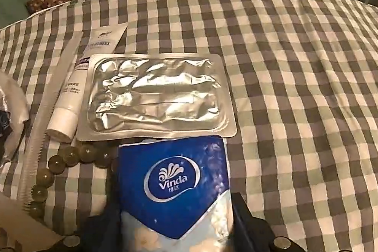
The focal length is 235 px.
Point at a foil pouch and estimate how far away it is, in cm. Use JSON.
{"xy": [156, 95], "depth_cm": 13.7}
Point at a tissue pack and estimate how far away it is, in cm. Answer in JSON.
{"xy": [177, 216], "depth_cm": 9.4}
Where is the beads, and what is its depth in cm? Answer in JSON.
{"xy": [63, 164], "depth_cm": 13.6}
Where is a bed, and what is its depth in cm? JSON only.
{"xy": [311, 78], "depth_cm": 14.0}
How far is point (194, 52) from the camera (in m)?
0.165
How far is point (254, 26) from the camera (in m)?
0.165
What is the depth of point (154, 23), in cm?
18.1
